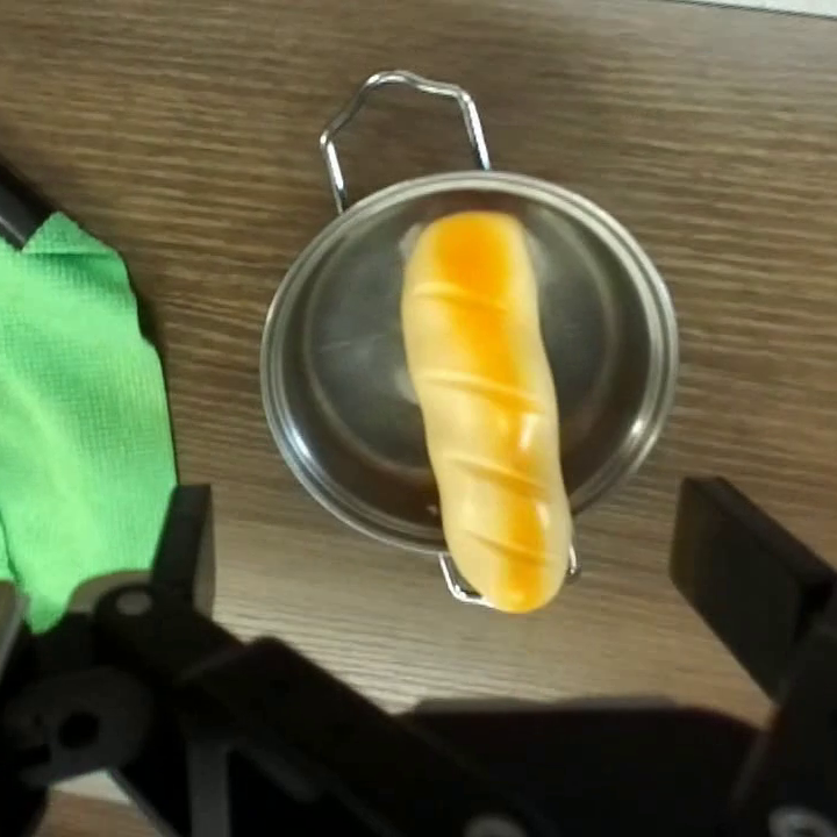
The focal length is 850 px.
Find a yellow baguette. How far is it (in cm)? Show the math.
Location: (484, 384)
Opposite edges: (452, 213), (521, 612)
Size in the image = √((521 - 452)² + (612 - 213)²) = 405 px
Physical size ≈ 10.0 cm
Depth = focal length · physical size / size in the image = 850 · 10.0 / 405 = 21.0 cm
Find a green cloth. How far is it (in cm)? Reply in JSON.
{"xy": [70, 384], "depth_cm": 25.0}
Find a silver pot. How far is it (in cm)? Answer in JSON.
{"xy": [345, 360], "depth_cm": 24.3}
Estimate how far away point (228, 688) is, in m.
0.093
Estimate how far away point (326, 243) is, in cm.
21.5
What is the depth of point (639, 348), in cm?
21.8
